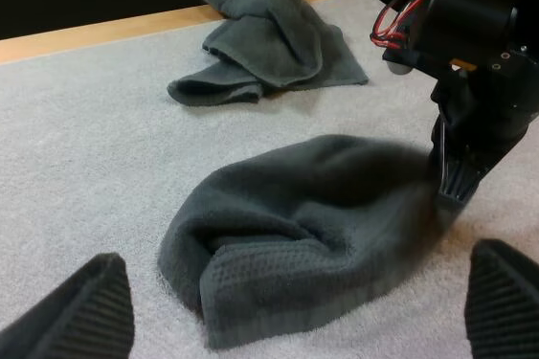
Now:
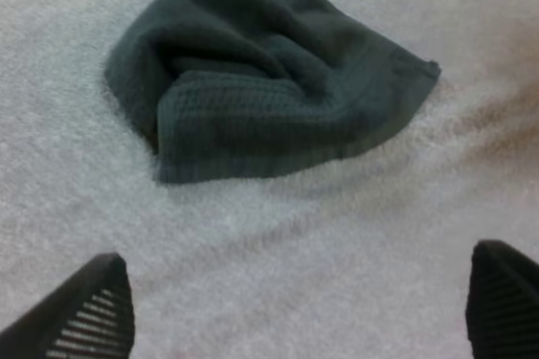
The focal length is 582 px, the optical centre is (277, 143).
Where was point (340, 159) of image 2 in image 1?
[371, 302]
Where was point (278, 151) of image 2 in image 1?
[313, 306]
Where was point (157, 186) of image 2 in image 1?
[209, 352]
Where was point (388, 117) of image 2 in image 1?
[413, 261]
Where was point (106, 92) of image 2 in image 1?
[161, 276]
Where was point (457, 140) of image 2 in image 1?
hidden
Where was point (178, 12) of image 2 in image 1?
[213, 200]
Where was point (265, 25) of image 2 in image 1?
[289, 199]
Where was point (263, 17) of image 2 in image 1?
[286, 193]
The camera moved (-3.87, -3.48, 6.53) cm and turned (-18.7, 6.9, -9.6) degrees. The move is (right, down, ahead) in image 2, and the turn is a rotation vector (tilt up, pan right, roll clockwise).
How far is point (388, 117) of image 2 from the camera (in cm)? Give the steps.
In image 1: (413, 261)
Lens distortion: small
Without the rotation = (413, 261) rotated by (18.7, -6.9, 9.6) degrees = (334, 84)
Disparity in x = 334 - 388 = -54 px
Pixels from centre = 334 - 277 = 57 px
Depth = (focal length * move right - pixels from centre * move ahead) / disparity = (582 * (-3.87) - 57 * 6.53) / (-54) = (-2252.34 - 372.21) / (-54) = -2624.55 / (-54) = 48.6 cm
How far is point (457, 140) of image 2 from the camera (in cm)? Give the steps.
In image 1: hidden, so can't triangulate
Depth by eye ~ 50.2 cm
